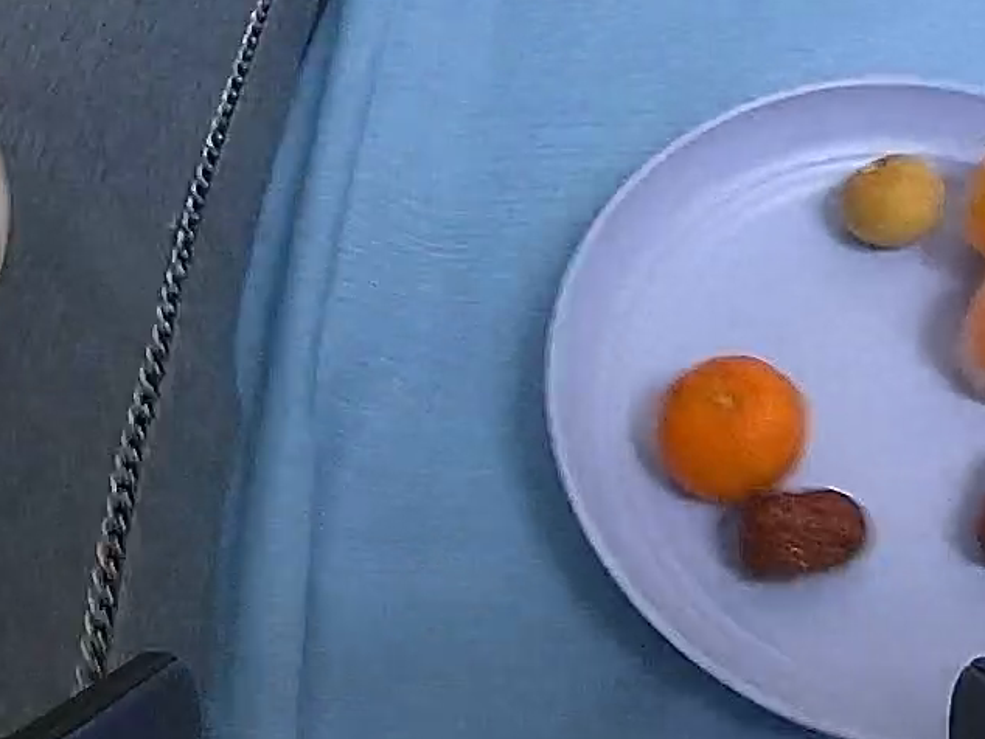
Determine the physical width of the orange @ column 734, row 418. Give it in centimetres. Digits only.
3.6
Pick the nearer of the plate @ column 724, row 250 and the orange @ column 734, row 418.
orange
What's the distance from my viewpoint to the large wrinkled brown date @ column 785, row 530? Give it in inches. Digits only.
10.6
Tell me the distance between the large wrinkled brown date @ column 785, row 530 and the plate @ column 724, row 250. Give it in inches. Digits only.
3.5
